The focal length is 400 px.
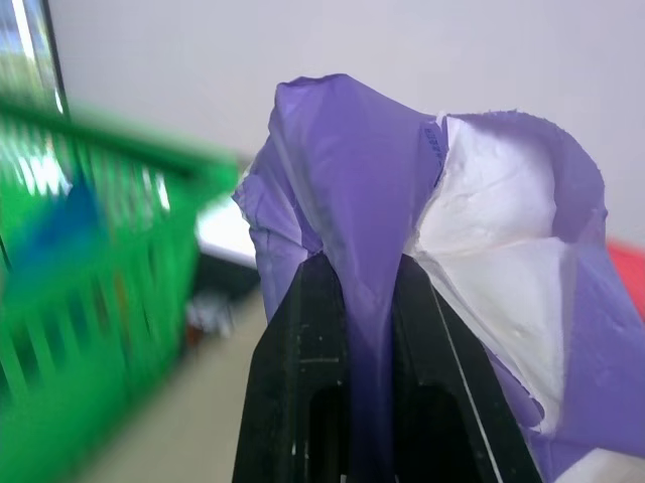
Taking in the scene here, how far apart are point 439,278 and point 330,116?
52 millimetres

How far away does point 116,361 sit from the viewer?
223 millimetres

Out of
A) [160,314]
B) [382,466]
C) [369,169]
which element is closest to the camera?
[382,466]

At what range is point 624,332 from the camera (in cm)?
9.9

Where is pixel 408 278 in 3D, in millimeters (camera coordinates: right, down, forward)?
(15, 6, 71)

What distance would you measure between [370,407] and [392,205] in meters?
0.04

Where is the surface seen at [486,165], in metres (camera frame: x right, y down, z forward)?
(0.048, -0.023, 0.117)

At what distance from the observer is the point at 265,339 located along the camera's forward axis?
61mm

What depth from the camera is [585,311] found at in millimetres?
102

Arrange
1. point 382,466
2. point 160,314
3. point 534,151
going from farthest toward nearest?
point 160,314 → point 534,151 → point 382,466

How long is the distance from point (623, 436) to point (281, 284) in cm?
9.1

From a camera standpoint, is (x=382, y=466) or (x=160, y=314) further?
(x=160, y=314)

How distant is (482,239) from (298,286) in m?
0.07

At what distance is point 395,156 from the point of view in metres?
0.09

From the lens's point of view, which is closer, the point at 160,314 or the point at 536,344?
the point at 536,344

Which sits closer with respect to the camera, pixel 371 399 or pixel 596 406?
pixel 371 399

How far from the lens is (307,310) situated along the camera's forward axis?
2.44 inches

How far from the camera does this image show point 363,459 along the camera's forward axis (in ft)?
0.20

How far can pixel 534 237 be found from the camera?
0.12 m

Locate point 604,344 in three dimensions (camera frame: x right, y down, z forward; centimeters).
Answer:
(7.0, 2.6, 9.8)

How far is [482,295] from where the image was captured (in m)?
0.11

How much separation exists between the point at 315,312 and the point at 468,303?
59mm
